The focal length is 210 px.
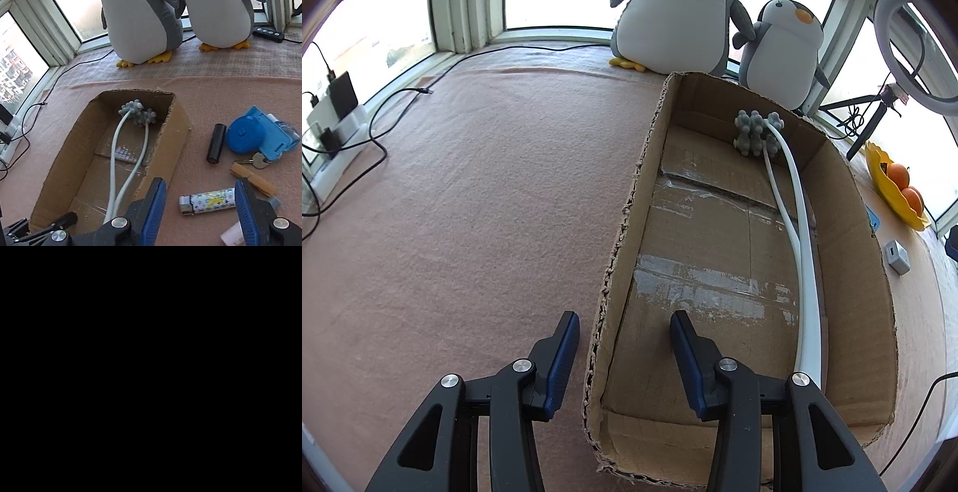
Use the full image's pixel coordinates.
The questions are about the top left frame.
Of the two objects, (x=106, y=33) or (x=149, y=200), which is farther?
(x=106, y=33)

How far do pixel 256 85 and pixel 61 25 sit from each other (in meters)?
0.68

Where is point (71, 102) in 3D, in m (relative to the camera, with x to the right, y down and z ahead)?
(-0.212, -0.053, 0.526)

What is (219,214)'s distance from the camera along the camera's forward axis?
0.690 feet

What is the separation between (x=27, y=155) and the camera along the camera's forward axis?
498 mm

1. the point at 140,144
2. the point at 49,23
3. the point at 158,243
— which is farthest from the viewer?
the point at 49,23

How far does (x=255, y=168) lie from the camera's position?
0.725 ft

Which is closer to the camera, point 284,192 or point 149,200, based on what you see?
point 149,200

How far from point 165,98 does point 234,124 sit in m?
0.10

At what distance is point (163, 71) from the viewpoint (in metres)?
0.42

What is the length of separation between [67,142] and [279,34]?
0.43m

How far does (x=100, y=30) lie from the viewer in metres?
0.66

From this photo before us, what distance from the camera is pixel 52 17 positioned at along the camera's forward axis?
619 mm

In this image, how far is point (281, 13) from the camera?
12.29 inches

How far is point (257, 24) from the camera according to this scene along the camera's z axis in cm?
37.9

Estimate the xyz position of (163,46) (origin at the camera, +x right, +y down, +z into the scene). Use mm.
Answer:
(21, -162, 426)

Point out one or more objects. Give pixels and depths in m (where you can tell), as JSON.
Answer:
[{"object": "box", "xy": [172, 137], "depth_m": 0.251}, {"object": "white tube", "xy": [233, 236], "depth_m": 0.173}, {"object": "black cylinder", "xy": [216, 143], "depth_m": 0.252}, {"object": "blue tape measure", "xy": [253, 136], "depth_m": 0.223}, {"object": "patterned lighter", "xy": [209, 199], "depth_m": 0.217}, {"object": "wooden clothespin", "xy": [253, 180]}]

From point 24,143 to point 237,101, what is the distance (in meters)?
0.58
